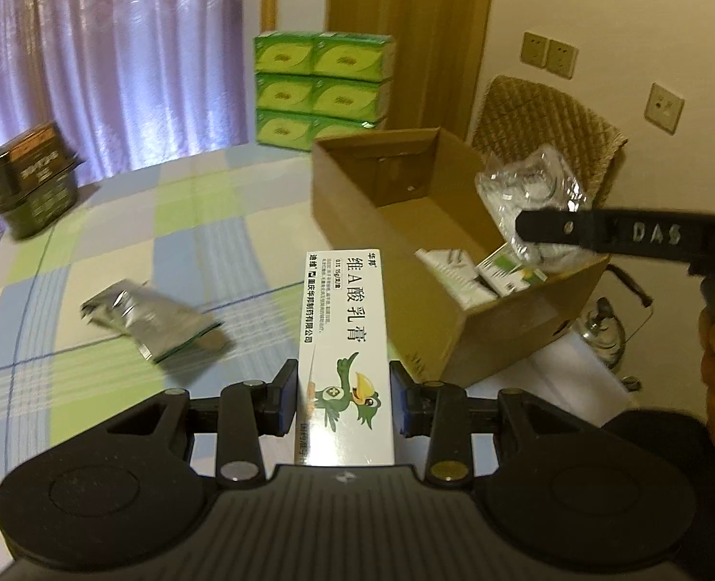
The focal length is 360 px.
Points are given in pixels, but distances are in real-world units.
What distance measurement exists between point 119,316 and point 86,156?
1369 millimetres

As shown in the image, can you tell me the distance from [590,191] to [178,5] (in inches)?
60.63

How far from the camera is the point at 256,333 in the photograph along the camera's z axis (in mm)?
376

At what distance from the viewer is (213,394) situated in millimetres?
316

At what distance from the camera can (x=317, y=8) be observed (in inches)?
24.63

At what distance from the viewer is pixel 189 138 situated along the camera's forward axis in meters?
1.37

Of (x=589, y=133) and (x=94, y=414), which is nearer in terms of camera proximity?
(x=94, y=414)

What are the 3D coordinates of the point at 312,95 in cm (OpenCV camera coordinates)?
(-8.5, -37.5, 61.5)

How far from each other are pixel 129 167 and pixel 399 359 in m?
1.56

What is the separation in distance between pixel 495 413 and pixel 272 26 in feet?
3.77

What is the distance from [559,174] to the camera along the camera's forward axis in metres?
0.19

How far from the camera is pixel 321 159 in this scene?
0.42 m

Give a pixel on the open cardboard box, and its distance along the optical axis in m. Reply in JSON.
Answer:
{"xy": [353, 205], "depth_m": 0.366}

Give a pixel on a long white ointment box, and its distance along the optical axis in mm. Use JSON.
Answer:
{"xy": [344, 340], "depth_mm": 151}

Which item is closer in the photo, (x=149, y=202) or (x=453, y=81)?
(x=149, y=202)

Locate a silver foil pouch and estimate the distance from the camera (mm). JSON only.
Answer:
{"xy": [146, 315], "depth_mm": 302}

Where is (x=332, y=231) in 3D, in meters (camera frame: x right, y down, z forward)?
(-0.033, -0.078, 0.466)

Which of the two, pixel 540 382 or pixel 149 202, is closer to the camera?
pixel 540 382

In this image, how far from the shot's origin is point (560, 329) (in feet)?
1.22

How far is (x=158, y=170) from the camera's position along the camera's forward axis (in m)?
0.62

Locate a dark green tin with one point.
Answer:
(30,186)
